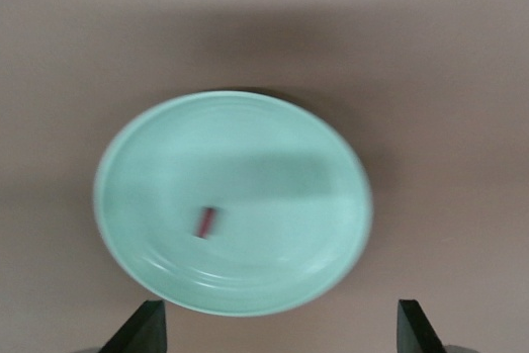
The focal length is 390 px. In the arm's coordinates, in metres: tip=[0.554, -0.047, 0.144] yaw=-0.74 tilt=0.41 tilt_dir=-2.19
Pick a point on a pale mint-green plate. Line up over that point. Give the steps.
Pale mint-green plate: at (245, 155)
Spot straight below the gripper: (282, 153)
Gap right in the image ≈ -0.028 m
Gap up in the image ≈ -0.001 m
Image right, in the arm's axes = (cos(yaw), sin(yaw)) = (cos(-0.74), sin(-0.74)) = (0.738, -0.674)
Image up, in the arm's axes = (-sin(yaw), cos(yaw)) = (0.674, 0.738)
Move = gap right × image right + gap up × image up = -0.028 × (0.738, -0.674) + (-0.001) × (0.674, 0.738) = (-0.021, 0.018) m
New position = tip + move = (0.554, -0.047) + (-0.021, 0.018) = (0.533, -0.029) m
Length of the move = √((-0.021)² + 0.018²) = 0.028 m
Lined up to begin with (within 0.02 m)? 0.028 ≥ 0.02, so no
